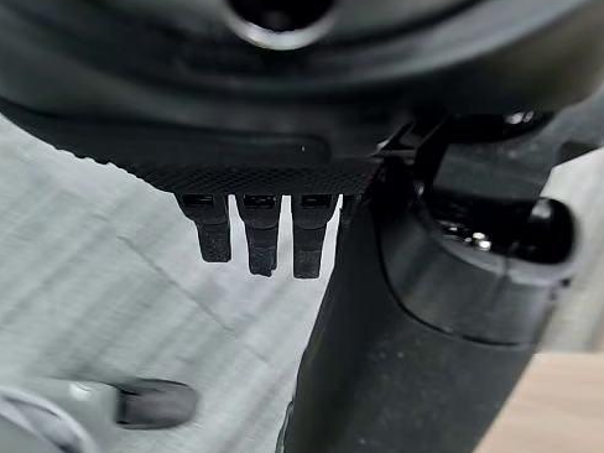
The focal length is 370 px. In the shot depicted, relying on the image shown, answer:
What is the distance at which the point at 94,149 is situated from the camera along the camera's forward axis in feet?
0.207

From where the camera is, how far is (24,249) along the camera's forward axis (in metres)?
0.482

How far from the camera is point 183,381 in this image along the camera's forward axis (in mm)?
505

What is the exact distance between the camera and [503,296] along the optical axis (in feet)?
0.178

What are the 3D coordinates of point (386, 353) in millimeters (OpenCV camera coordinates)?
(14, 21, 60)

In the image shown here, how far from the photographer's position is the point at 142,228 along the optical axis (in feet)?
1.744

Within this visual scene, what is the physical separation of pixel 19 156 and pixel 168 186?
55.2cm

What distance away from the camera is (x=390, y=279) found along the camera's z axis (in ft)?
0.188

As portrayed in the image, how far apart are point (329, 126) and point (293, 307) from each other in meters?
0.535

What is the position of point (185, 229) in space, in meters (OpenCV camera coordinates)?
(-0.173, 0.006, 0.549)

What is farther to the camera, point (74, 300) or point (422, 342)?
point (74, 300)

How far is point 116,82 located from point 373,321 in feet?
0.166

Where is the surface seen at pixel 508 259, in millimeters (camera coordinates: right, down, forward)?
(30, 5, 56)

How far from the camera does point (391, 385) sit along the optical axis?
0.061m

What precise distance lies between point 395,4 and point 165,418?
558mm

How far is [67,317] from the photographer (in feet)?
1.573

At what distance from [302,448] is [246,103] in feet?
0.219

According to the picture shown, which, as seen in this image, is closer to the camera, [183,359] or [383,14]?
[383,14]

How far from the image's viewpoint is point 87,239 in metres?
0.507

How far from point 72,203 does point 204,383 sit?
30.8 centimetres

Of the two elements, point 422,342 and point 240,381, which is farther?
point 240,381
